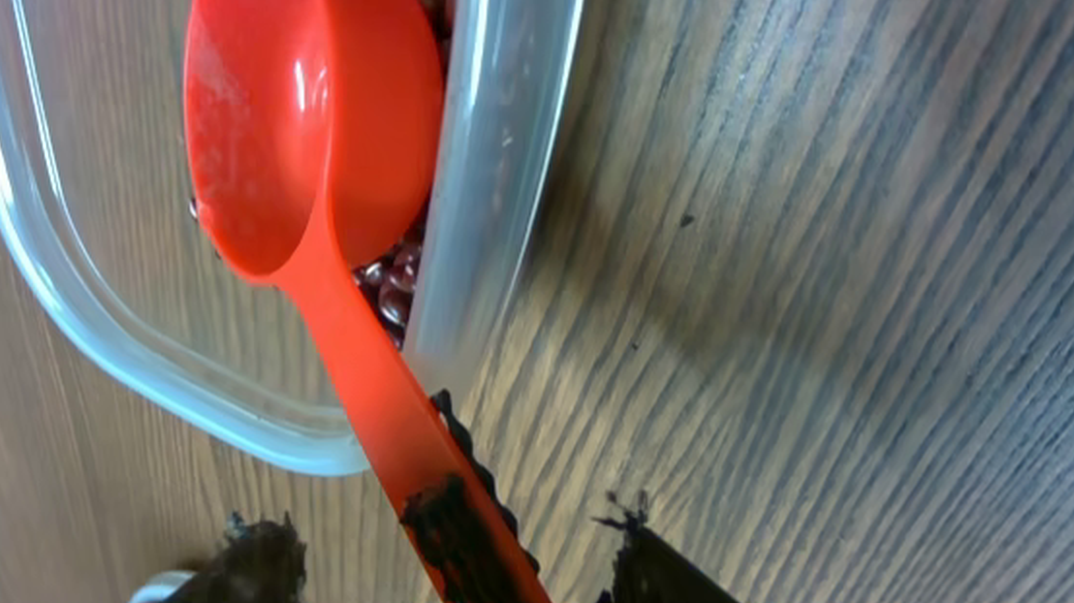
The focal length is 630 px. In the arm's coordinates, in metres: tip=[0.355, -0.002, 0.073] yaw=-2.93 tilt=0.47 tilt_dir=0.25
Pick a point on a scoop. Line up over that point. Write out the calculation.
Scoop: pixel (301, 134)
Where the gripper would land: (619, 334)
Offset right in the image ~ -0.066 m
Offset up in the image ~ 0.051 m
Image right, in the arm's axes = (cos(yaw), sin(yaw)) = (cos(-2.93), sin(-2.93)) = (-0.978, -0.210)
Image up, in the arm's axes = (-sin(yaw), cos(yaw)) = (0.210, -0.978)
Move = offset right * image right + offset up * image up = -0.066 * (-0.978, -0.210) + 0.051 * (0.210, -0.978) = (0.075, -0.036) m
Goal = tip + move = (0.355, -0.002) + (0.075, -0.036) = (0.430, -0.038) m
Length of the move = sqrt(0.075**2 + (-0.036)**2) = 0.083 m
Lined up before the move (within 0.02 m)? 0.083 >= 0.02, so no
